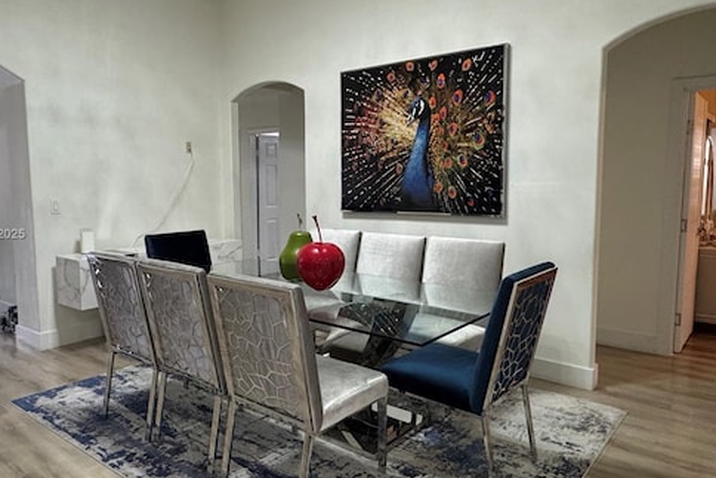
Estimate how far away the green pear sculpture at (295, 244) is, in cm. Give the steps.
Endpoints: (301, 215), (284, 279)
Actual size ~ 39.4 cm
Apparent size = sqrt((301 - 284)**2 + (279 - 215)**2) = 66 px
Focal length ~ 540 px
Distance = focal length * actual size / apparent size = 540 * 39.4 / 66 = 322.4 cm
